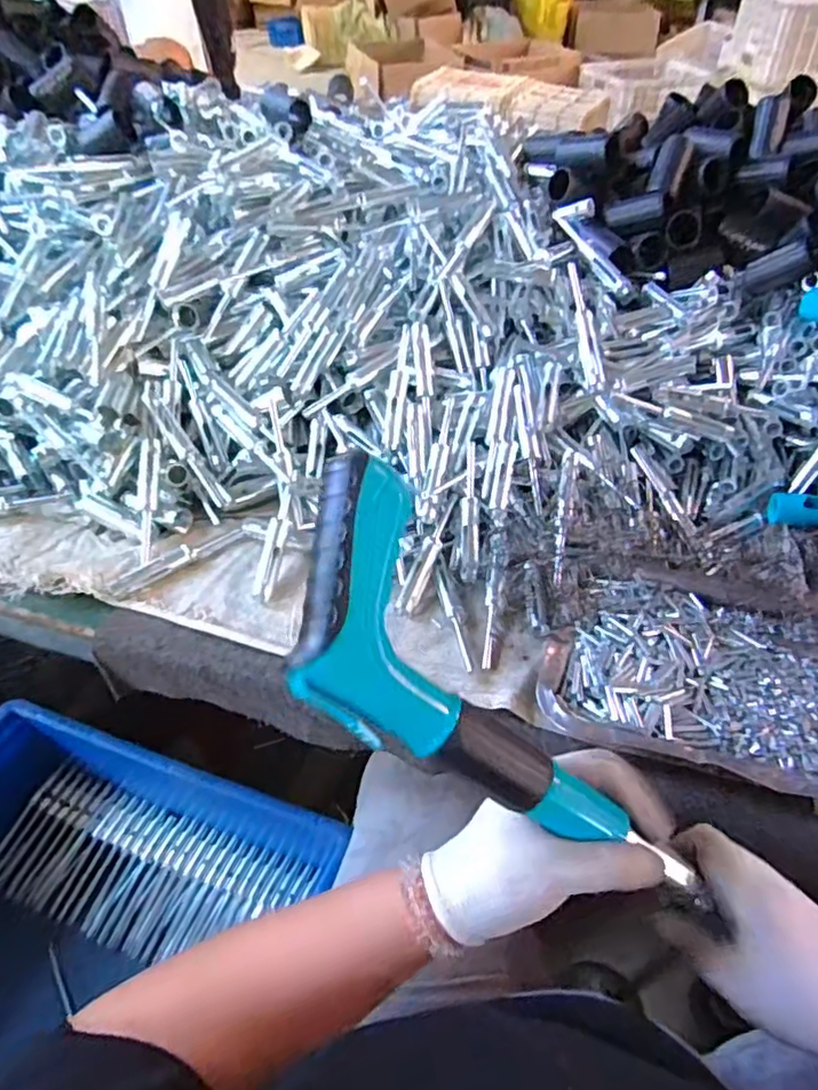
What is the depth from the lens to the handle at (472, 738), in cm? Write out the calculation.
Opposite edges: (365, 453), (696, 900)
True size across the line of sight ≈ 26.7 cm
Size in the image = √((696 − 365)² + (900 − 453)²) = 556 px
Focal length ≈ 660 px
Distance = focal length × true size / size in the image = 660 × 26.7 / 556 = 31.7 cm
